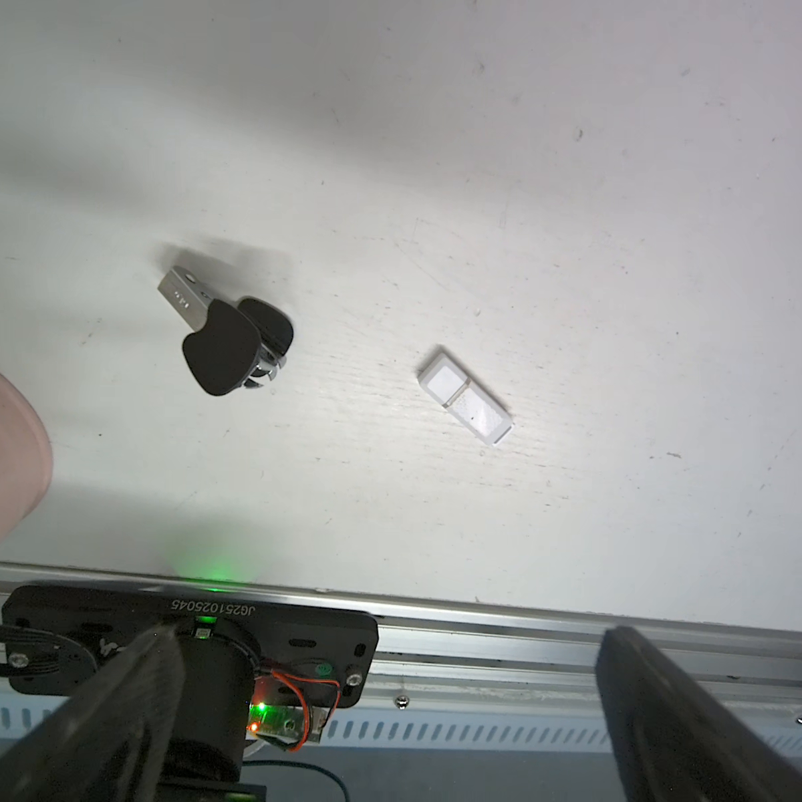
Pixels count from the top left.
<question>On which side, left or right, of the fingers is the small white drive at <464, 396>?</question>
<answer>right</answer>
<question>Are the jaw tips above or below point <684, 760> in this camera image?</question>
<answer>above</answer>
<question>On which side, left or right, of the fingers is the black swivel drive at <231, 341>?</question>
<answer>left</answer>
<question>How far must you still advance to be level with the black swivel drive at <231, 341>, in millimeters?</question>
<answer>91 mm</answer>
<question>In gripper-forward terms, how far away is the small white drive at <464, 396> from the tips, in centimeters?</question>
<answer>13.1 cm</answer>
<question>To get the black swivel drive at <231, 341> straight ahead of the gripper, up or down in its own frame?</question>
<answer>up</answer>
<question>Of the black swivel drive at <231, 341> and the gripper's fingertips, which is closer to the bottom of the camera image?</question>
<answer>the gripper's fingertips</answer>
